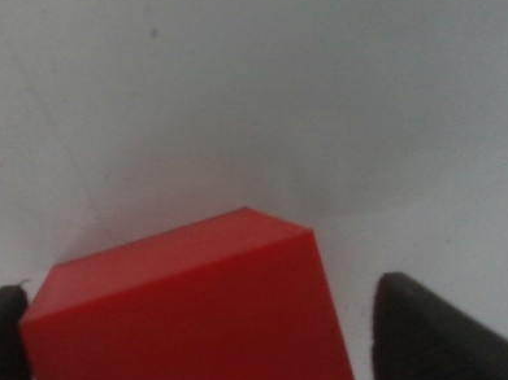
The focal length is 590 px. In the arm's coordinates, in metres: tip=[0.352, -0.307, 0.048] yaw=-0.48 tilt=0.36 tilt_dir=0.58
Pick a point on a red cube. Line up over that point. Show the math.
Red cube: pixel (186, 319)
Where the gripper would land: (203, 325)
Error right in the picture: about -0.007 m
Error up in the picture: about 0.007 m
Picture right, in the arm's axes = (cos(yaw), sin(yaw)) = (cos(-0.48), sin(-0.48)) = (0.887, -0.462)
Picture up, in the arm's axes = (-sin(yaw), cos(yaw)) = (0.462, 0.887)
Move = error right * picture right + error up * picture up = -0.007 * (0.887, -0.462) + 0.007 * (0.462, 0.887) = (-0.003, 0.009) m
Goal = tip + move = (0.352, -0.307) + (-0.003, 0.009) = (0.349, -0.298) m
Length of the move = sqrt((-0.003)^2 + 0.009^2) = 0.009 m
Already lined up (within 0.02 m)? 0.009 < 0.02, so yes
